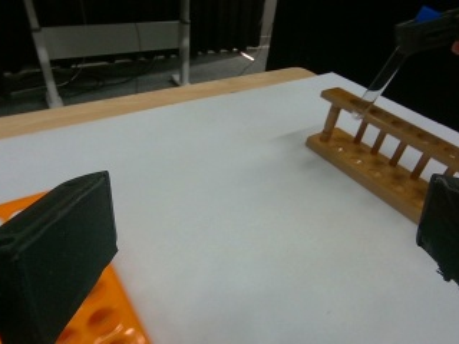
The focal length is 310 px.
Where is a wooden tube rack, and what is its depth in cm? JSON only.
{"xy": [396, 182], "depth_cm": 38.0}
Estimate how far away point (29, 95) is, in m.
1.706
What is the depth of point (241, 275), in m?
0.272
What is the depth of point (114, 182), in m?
0.345
